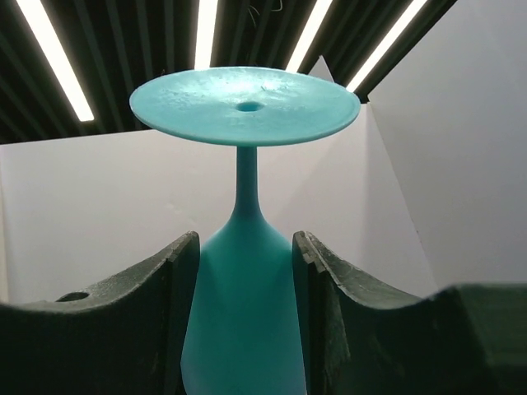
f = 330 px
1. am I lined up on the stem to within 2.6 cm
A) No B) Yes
B
